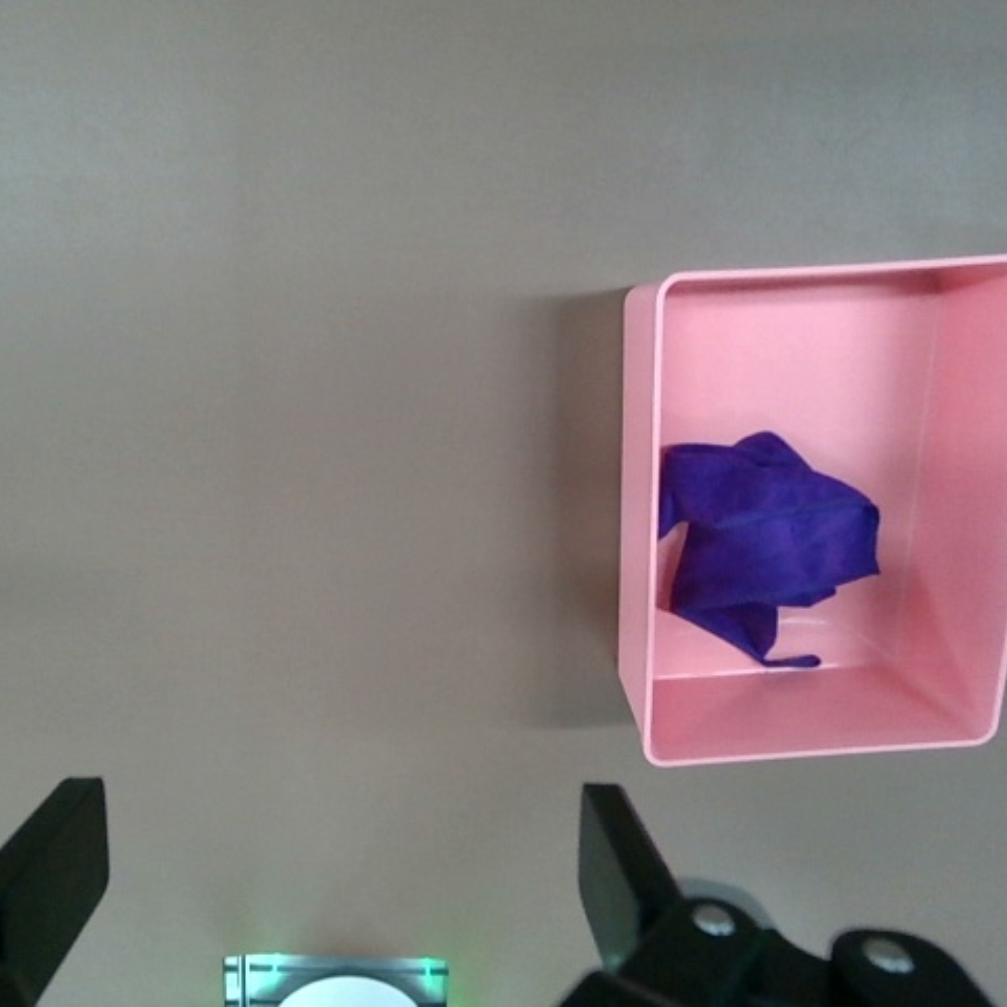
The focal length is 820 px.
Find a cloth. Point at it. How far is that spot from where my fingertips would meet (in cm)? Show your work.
Where the fingertips would meet: pixel (352, 802), depth: about 16.4 cm
Cloth: pixel (781, 533), depth: about 57.1 cm
Ahead = object depth - fingertip depth = 57.1 - 16.4 = 40.7 cm
Right of the fingertips: about 27.6 cm
Down from the fingertips: about -4.1 cm
Straight-line distance = sqrt(ahead^2 + right^2 + down^2) = sqrt(40.7^2 + 27.6^2 + (-4.1)^2) = 49.3 cm
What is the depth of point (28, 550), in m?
0.602
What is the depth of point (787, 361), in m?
0.574
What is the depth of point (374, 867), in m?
0.686
